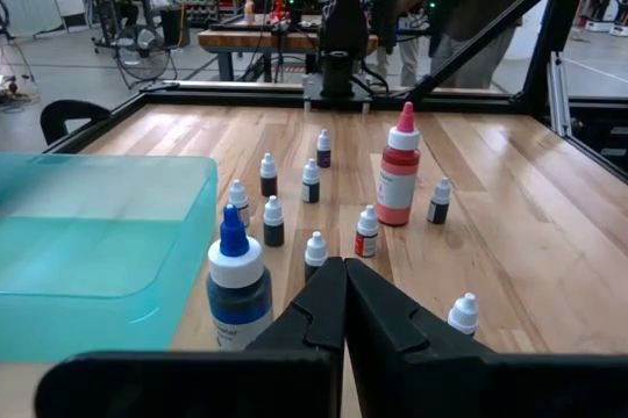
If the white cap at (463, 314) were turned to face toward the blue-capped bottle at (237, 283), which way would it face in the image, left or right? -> left
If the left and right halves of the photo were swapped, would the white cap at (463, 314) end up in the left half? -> yes
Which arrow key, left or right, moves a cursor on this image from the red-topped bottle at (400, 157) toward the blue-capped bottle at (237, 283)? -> left
